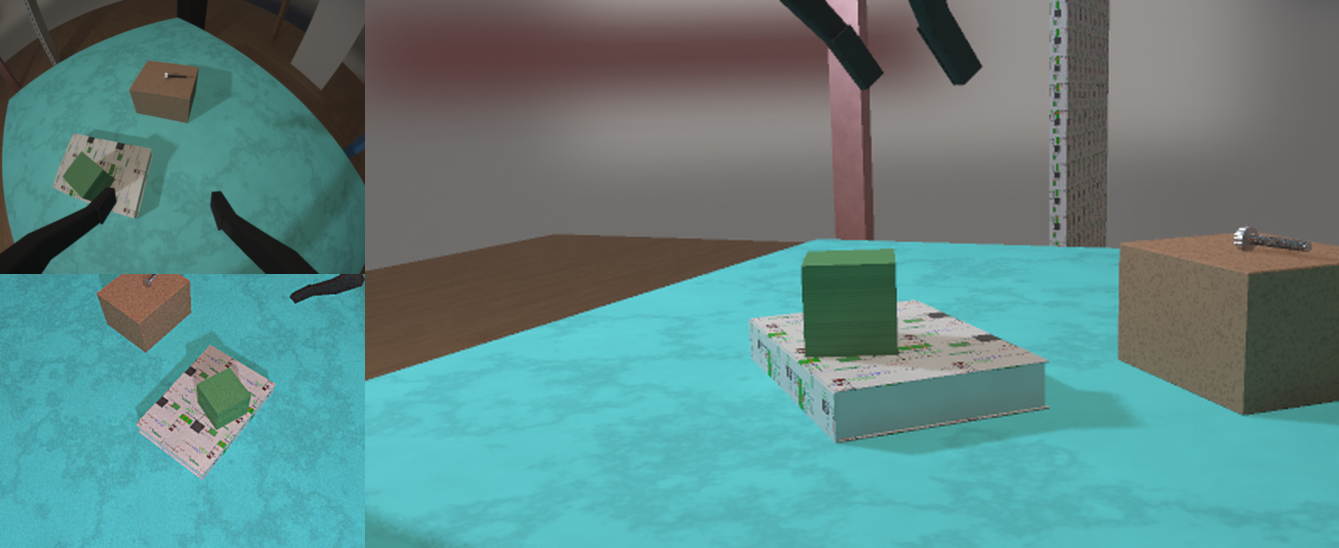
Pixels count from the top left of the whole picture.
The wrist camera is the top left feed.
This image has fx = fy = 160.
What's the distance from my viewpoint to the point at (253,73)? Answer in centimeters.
Looks like 44.9 cm.
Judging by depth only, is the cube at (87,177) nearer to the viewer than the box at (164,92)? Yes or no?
Yes
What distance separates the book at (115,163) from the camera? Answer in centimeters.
Approximately 27.1 cm.
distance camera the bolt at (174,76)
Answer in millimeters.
I'd say 299 mm.
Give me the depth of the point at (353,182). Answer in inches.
The camera is 10.7 in from the point at (353,182).
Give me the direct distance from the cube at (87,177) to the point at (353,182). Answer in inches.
It comes to 25.1 in.
